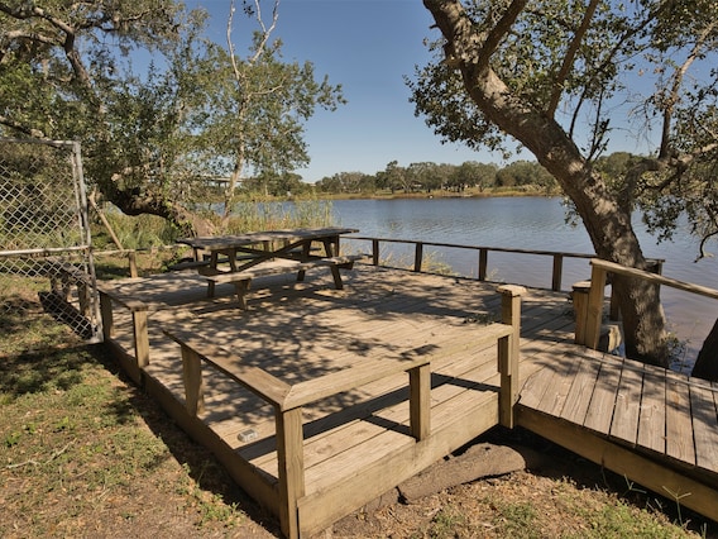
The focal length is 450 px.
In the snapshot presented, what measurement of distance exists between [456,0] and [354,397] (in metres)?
4.13

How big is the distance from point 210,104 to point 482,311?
7.65m

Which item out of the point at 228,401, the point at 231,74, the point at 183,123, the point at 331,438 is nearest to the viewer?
the point at 331,438

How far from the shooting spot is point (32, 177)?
343 inches

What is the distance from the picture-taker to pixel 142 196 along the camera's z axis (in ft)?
28.3

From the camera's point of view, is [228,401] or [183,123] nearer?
[228,401]

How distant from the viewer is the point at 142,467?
2979mm

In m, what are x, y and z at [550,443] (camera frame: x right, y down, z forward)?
(1.60, 1.45, 3.73)

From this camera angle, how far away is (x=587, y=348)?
4171mm

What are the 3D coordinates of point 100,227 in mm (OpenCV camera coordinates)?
(-7684, -1258, 13694)

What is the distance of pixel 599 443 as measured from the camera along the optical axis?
2996 millimetres

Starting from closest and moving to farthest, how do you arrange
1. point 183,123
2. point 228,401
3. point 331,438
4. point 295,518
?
point 295,518, point 331,438, point 228,401, point 183,123

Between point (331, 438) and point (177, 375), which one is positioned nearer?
point (331, 438)

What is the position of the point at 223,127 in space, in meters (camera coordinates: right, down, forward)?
(-2.68, -2.81, 9.01)

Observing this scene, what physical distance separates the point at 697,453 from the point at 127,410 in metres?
4.06

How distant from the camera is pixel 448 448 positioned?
2.98 metres

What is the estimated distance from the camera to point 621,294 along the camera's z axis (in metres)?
4.61

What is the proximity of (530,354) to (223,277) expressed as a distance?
346 cm

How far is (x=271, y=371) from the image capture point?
3866 mm

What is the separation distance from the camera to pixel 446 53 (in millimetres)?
4734

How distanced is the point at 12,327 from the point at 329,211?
8066 millimetres

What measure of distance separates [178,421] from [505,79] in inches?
210

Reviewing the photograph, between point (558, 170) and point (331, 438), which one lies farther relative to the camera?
point (558, 170)
